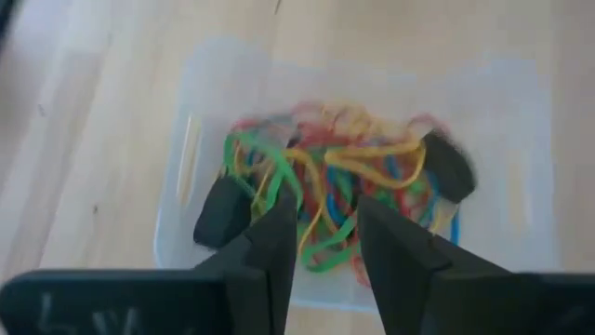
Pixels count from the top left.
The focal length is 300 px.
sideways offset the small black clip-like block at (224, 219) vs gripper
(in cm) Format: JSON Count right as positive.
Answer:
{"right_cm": -5.4}
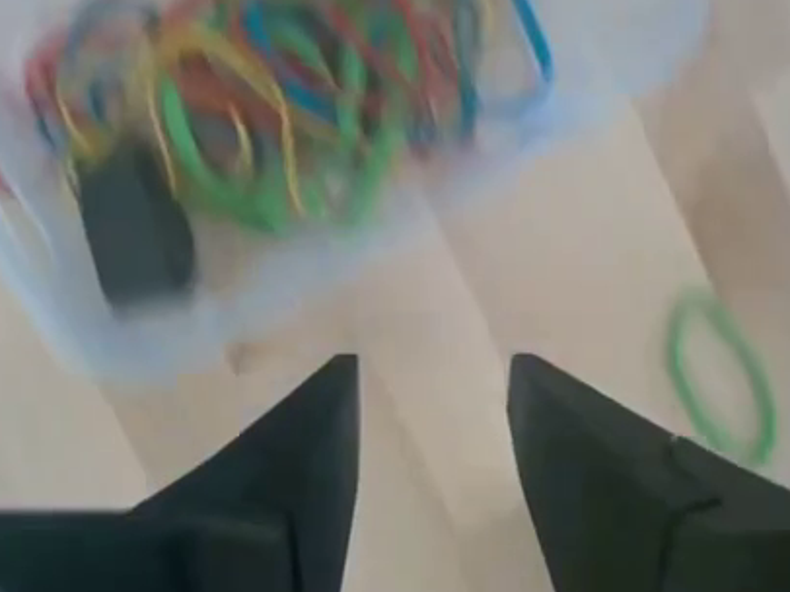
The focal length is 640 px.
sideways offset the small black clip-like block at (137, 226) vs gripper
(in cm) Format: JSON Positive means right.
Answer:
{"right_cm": -7.8}
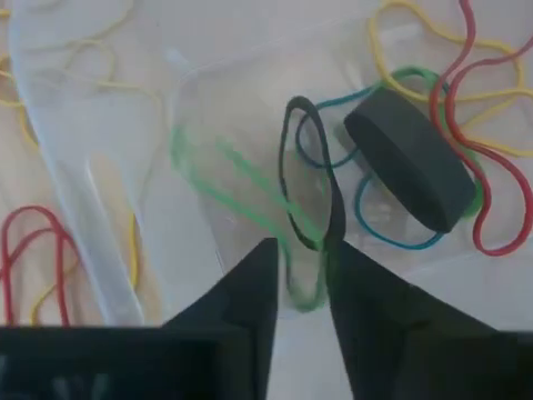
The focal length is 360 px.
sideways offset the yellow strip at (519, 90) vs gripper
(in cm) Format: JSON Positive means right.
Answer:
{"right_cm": 9.7}
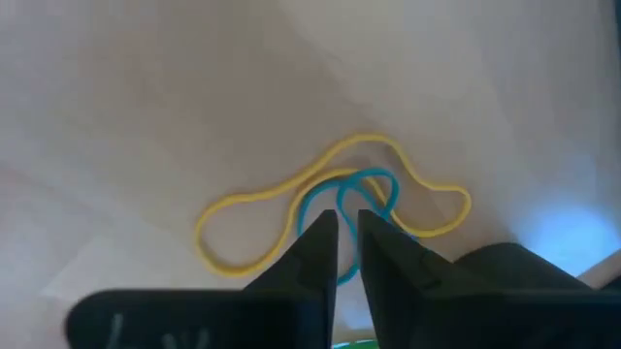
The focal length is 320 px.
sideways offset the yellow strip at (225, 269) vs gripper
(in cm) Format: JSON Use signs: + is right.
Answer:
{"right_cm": -4.8}
